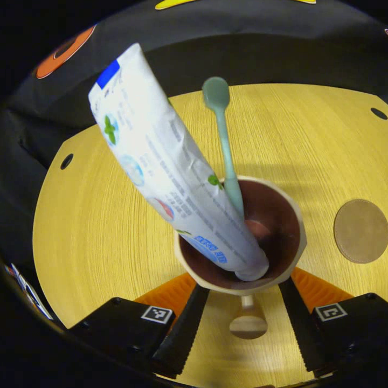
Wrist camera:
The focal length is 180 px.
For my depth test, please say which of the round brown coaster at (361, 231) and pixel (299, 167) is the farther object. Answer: pixel (299, 167)
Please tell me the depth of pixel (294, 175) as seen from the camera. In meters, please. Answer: 0.187 m
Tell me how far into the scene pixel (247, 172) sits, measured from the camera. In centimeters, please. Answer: 20.9 cm
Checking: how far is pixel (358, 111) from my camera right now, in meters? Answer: 0.207 m
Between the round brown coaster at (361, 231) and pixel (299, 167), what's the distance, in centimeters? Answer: 12.4 cm
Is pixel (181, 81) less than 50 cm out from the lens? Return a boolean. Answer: true
